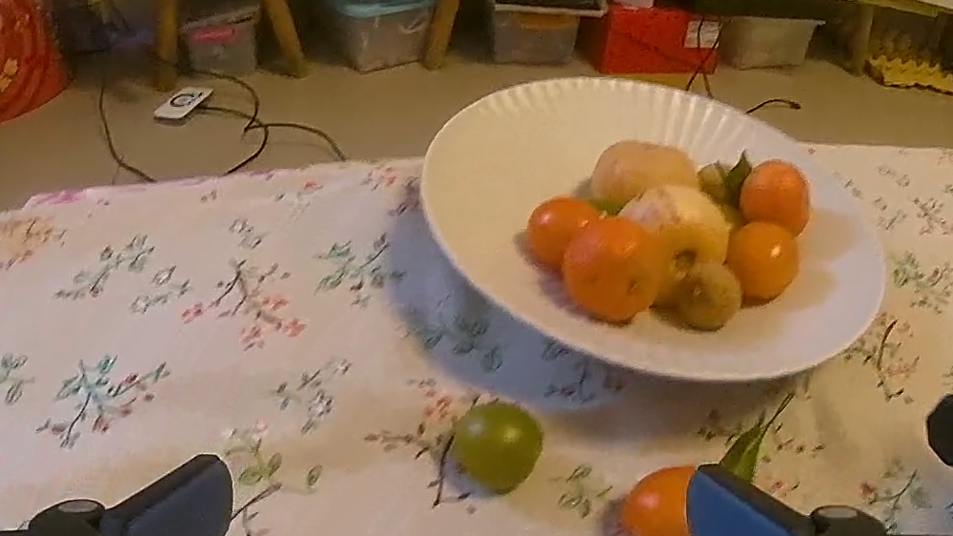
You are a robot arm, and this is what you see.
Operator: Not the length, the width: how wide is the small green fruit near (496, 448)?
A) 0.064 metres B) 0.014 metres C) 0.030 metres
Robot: C
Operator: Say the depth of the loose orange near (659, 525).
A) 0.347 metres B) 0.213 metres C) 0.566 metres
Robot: B
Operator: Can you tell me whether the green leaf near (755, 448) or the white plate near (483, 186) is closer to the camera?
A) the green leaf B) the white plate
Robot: A
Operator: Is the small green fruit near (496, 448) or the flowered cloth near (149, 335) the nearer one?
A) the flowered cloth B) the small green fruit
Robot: B
